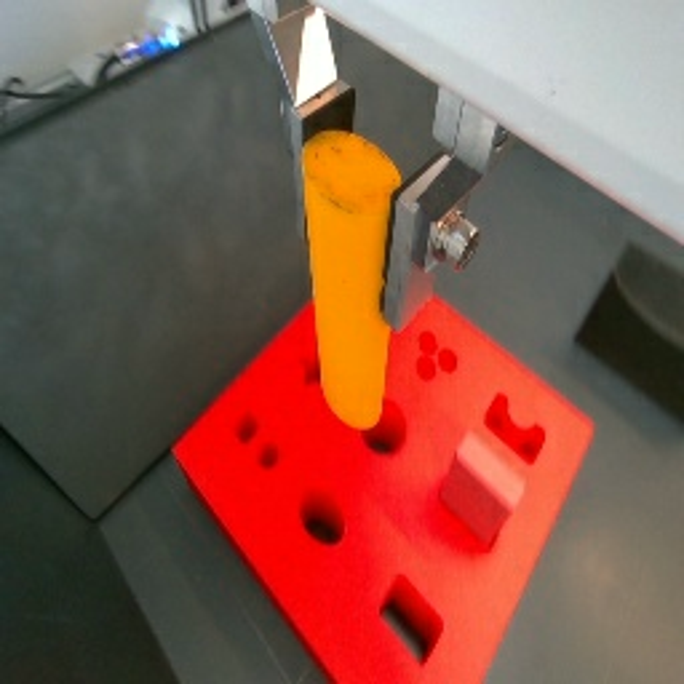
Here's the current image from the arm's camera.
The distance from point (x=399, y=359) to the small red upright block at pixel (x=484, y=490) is 12 centimetres.
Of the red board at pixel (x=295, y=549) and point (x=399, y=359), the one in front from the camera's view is the red board at pixel (x=295, y=549).
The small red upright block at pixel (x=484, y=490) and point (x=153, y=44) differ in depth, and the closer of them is the small red upright block at pixel (x=484, y=490).
